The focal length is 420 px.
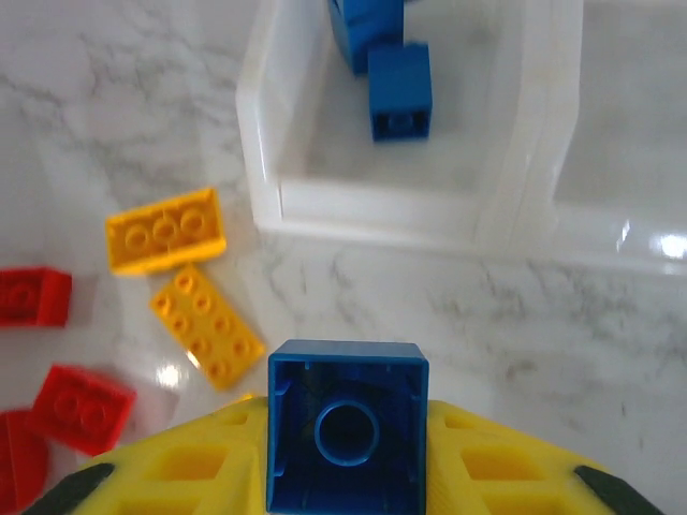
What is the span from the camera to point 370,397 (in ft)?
0.29

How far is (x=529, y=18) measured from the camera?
0.529 feet

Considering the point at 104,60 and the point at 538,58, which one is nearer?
the point at 538,58

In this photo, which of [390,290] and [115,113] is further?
[115,113]

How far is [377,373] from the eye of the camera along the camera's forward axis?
90 mm

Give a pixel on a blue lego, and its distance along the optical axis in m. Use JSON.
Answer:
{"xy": [346, 435], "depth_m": 0.089}

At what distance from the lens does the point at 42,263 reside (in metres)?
0.25

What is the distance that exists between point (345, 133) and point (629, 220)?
0.15 m

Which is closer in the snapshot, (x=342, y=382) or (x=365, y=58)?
(x=342, y=382)

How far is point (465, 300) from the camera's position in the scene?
0.710 ft

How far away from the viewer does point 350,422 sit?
3.52 inches

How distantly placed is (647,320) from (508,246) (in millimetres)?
83

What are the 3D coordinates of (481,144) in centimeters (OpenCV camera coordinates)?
(7.7, -6.5, 23.5)

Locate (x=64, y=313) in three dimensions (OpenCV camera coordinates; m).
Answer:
(-0.158, 0.030, 0.238)

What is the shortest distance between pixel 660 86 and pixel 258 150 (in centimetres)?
22.2

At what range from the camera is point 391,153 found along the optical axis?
0.24 m

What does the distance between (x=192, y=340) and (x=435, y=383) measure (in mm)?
125

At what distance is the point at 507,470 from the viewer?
71mm
